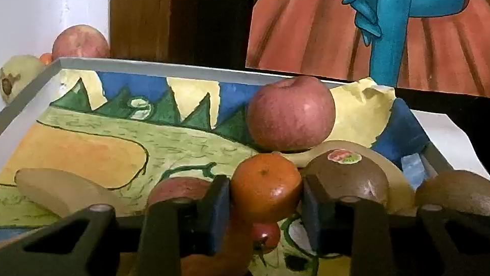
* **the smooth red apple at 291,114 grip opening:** 7.3 cm
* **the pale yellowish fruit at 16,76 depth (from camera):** 29.7 cm
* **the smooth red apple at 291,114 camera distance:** 28.5 cm
